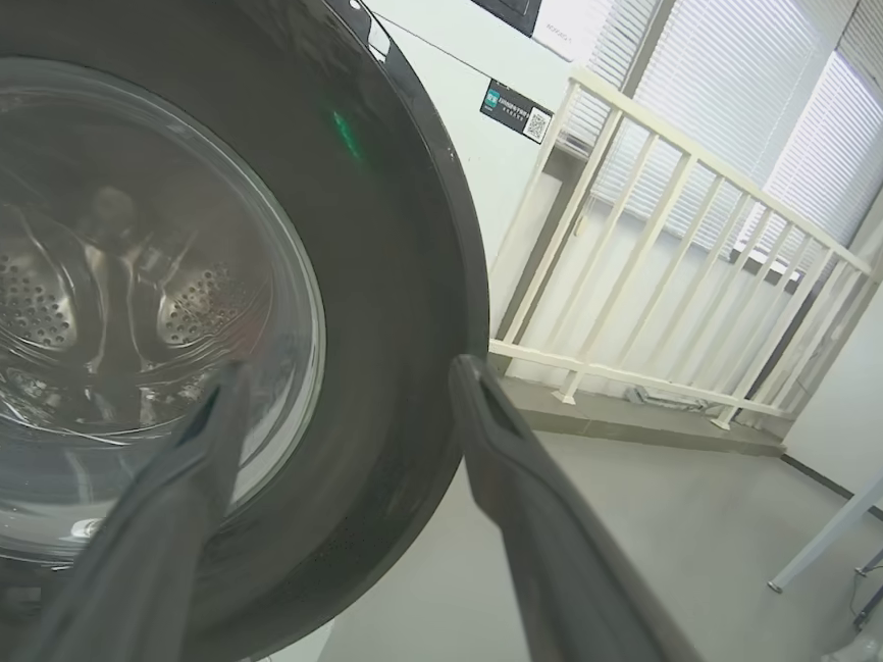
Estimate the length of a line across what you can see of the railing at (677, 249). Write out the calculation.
Physical size ≈ 91.3 cm
Edge pixels: (605, 379), (726, 164)
Size in pixels = √((726 − 605)² + (379 − 164)²) = 247 px
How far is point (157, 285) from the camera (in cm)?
36.2
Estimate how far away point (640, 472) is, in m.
1.762
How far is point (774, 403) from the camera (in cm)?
272.1
